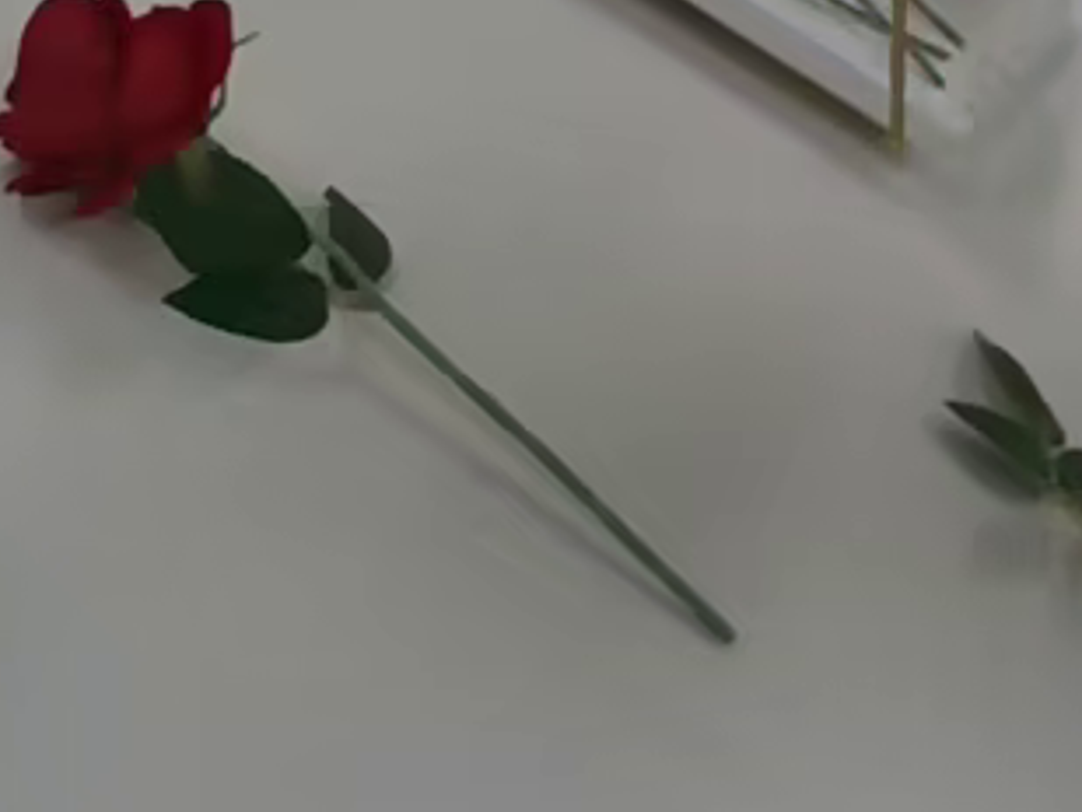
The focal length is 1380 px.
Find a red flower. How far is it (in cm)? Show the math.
Position in the image: (85, 92)
Opposite edges: (19, 63), (205, 125)
Size in pixels = √((205 − 19)² + (125 − 63)²) = 196 px
Actual size ≈ 6.1 cm
Distance = focal length × actual size / size in pixels = 1380 × 6.1 / 196 = 42.9 cm
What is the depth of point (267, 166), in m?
0.545
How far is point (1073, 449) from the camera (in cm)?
63.7
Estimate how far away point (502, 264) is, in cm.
56.4
